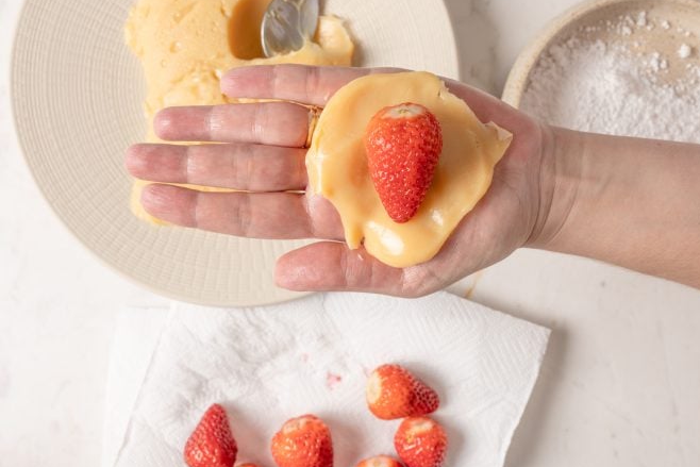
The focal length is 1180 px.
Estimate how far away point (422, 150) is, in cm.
50.2
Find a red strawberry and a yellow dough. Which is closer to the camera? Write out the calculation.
Red strawberry: pixel (402, 156), depth ≈ 50.2 cm
Yellow dough: pixel (216, 17), depth ≈ 63.2 cm
Compare the depths: 50.2 < 63.2
Closer to the camera: red strawberry
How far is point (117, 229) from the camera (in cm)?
63.0
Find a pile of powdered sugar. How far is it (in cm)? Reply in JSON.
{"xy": [642, 89], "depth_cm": 63.9}
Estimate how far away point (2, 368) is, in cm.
67.3
